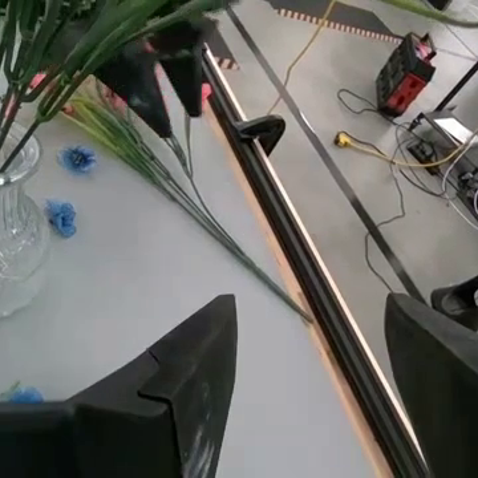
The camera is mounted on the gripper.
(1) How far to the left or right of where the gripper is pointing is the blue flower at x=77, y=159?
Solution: Left: 0.189 meters
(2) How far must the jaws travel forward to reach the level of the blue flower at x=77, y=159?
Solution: 0.298 meters
